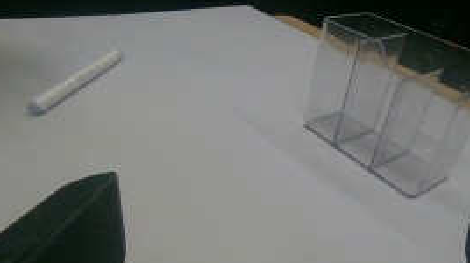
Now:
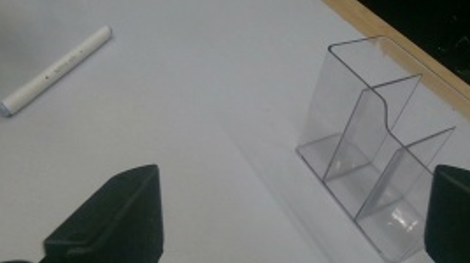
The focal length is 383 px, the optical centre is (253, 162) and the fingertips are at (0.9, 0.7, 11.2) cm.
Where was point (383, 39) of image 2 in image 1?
[368, 15]
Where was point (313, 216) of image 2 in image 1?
[331, 171]
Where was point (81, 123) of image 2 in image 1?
[106, 116]
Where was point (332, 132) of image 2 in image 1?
[332, 112]
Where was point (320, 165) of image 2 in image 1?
[328, 134]
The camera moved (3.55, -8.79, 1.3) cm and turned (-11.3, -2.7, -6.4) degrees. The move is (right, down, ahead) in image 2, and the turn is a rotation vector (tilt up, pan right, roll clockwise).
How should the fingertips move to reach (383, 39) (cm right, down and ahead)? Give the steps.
In image 1: (368, 15)
Lens distortion: small
Corrected for the turn = (368, 15) rotated by (11.3, 2.7, 6.4) degrees = (423, -66)
Disparity in y = -66 - 39 = -105 px
Pixels from centre = -66 - 162 = -228 px
Depth = (focal length × move down - pixels from centre × move ahead) / disparity = (383 × (-8.79) - (-228) × 1.3) / (-105) = (-3366.57 - (-296.4)) / (-105) = -3070.17 / (-105) = 29.2 cm
Right of the camera = (x - centre x) × depth / focal length = (383 - 253) × 29.2 / 383 = 9.9 cm
Down from the camera = (y - centre y) × depth / focal length = (39 - 162) × 29.2 / 383 = -9.4 cm
From the fingertips = (right, down, depth) - fingertips = (9.9, -9.4, 29.2) - (0.9, 0.7, 11.2) = (9.0, -10.1, 18.0) cm
Would the fingertips close on that exact spot? no
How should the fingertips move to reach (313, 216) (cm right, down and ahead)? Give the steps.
In image 1: (331, 171)
Lens distortion: small
Corrected for the turn = (331, 171) rotated by (11.3, 2.7, 6.4) degrees = (354, 105)
Disparity in y = 105 - 216 = -111 px
Pixels from centre = 105 - 162 = -57 px
Depth = (focal length × move down - pixels from centre × move ahead) / disparity = (383 × (-8.79) - (-57) × 1.3) / (-111) = (-3366.57 - (-74.1)) / (-111) = -3292.47 / (-111) = 29.7 cm
Right of the camera = (x - centre x) × depth / focal length = (313 - 253) × 29.7 / 383 = 4.7 cm
Down from the camera = (y - centre y) × depth / focal length = (216 - 162) × 29.7 / 383 = 4.2 cm
From the fingertips = (right, down, depth) - fingertips = (4.7, 4.2, 29.7) - (0.9, 0.7, 11.2) = (3.8, 3.5, 18.5) cm
Would the fingertips close on that exact spot? no
